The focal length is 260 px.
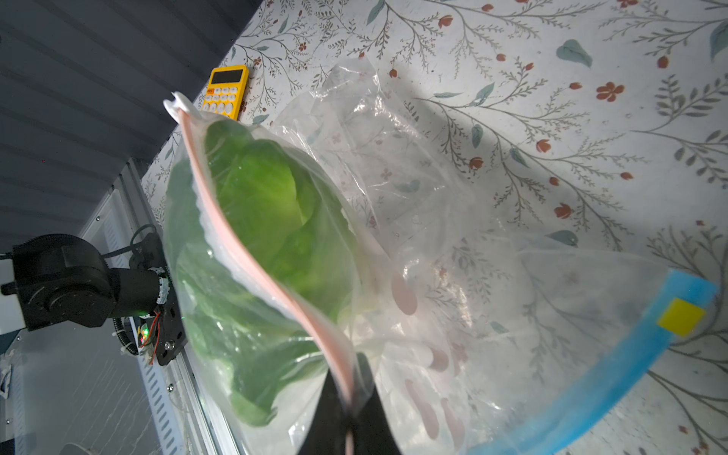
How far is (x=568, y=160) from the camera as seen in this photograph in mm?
211

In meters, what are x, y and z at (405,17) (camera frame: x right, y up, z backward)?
(0.064, 0.233, -0.310)

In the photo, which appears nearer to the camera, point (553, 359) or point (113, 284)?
point (553, 359)

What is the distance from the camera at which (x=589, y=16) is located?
226mm

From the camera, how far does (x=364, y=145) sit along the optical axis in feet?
0.957

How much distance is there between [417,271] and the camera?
0.764ft

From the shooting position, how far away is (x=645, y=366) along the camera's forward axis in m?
0.167

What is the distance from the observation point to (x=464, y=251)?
0.730 ft

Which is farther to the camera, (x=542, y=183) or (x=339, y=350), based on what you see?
(x=542, y=183)

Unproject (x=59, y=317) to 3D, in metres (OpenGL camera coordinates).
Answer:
(-0.315, -0.094, -0.274)

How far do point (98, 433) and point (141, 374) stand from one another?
11.9cm

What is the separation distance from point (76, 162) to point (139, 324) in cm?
33.6

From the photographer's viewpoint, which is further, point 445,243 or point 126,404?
point 126,404

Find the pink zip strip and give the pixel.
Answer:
(236, 243)

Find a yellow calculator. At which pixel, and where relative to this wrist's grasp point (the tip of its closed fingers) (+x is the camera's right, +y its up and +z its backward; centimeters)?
[225, 92], offset (-20.3, 24.5, -31.1)

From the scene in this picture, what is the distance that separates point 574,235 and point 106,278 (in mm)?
488

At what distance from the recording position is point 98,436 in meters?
0.386

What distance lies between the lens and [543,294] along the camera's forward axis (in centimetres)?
19.7

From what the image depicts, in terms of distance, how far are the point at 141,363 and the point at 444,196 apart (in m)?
0.477
